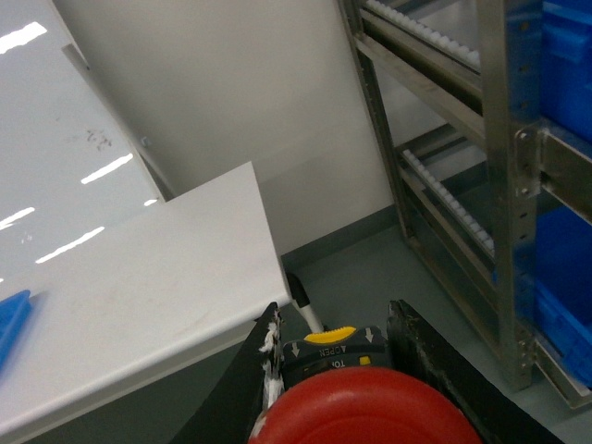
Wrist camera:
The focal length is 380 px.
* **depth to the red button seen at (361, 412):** 6.3 centimeters
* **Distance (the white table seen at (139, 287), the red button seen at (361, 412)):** 74.5 centimeters
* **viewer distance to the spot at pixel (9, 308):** 83.3 centimeters
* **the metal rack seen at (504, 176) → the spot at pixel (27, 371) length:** 87.5 centimeters
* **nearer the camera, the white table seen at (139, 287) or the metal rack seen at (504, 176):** the metal rack
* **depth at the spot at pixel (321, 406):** 6.3 centimeters
